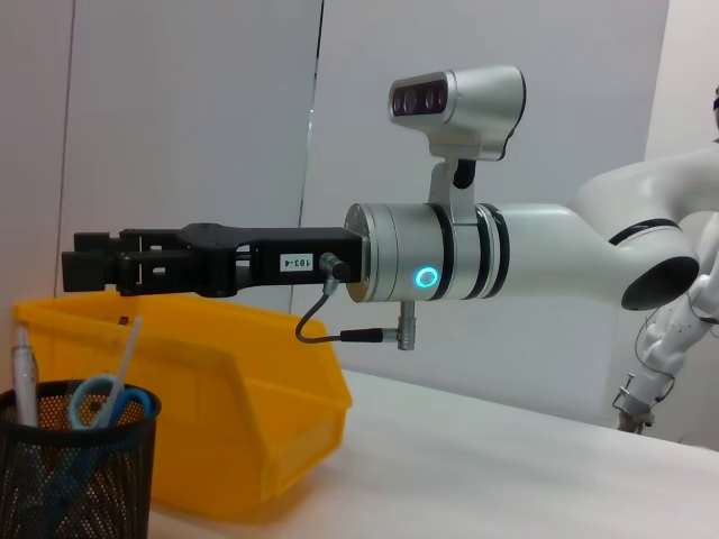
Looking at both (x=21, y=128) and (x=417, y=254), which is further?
(x=21, y=128)

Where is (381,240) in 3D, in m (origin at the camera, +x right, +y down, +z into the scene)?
(0.018, -0.019, 0.415)

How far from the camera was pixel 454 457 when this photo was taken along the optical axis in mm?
623

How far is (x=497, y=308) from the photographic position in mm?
820

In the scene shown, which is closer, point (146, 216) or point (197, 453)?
point (197, 453)

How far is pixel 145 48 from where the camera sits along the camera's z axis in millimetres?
575

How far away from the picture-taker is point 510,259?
1.444 ft

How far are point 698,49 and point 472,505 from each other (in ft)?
7.272

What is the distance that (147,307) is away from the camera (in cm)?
60.4

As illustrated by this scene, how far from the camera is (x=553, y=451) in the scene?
668mm

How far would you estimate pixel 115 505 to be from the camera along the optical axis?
0.343 m

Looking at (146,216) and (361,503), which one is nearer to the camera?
(361,503)

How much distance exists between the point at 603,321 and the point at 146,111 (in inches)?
21.19

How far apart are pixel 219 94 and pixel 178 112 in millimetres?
69

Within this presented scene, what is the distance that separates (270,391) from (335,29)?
1.614ft

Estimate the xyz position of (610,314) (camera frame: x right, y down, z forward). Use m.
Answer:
(0.293, 0.049, 0.781)

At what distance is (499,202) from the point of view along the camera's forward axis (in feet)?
2.656

